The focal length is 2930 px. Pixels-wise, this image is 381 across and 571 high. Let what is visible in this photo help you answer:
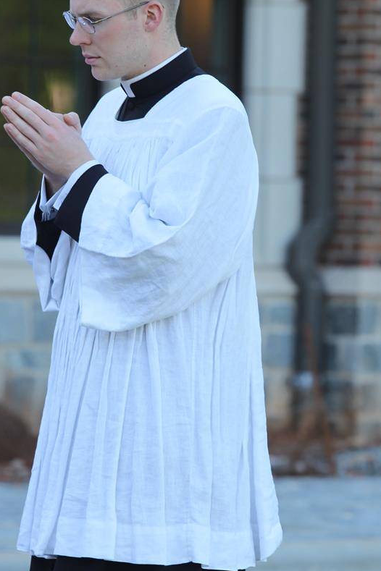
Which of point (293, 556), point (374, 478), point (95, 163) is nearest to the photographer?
point (95, 163)

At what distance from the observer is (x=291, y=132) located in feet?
62.1

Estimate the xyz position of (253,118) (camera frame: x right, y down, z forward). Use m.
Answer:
(0.41, -1.07, 18.78)

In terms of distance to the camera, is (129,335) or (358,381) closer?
(129,335)

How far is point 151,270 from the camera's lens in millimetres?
6102

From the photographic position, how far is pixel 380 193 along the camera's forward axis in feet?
62.1

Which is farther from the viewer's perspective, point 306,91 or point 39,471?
point 306,91

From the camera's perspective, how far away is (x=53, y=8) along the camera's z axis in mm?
18351

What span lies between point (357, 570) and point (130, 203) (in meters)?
6.86

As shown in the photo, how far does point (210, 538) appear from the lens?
20.9 feet

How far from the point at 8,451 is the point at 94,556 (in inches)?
407

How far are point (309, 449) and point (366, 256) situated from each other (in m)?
1.53

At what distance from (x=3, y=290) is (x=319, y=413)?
84.1 inches

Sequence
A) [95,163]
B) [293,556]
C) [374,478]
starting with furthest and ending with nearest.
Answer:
1. [374,478]
2. [293,556]
3. [95,163]

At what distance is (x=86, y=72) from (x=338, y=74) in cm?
163

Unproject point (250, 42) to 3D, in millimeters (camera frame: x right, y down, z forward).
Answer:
(383, -1560, 18784)

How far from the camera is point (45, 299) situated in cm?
682

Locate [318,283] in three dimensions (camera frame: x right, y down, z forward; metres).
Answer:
(0.81, -0.01, 18.61)

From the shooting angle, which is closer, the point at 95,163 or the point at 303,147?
the point at 95,163

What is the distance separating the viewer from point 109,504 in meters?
6.21

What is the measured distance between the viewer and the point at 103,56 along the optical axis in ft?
21.0

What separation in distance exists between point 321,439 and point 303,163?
1965 mm

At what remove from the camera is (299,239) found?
18639mm
